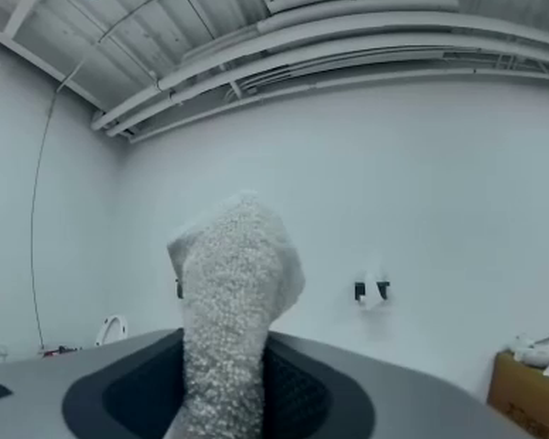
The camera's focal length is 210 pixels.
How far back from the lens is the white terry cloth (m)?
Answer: 0.09
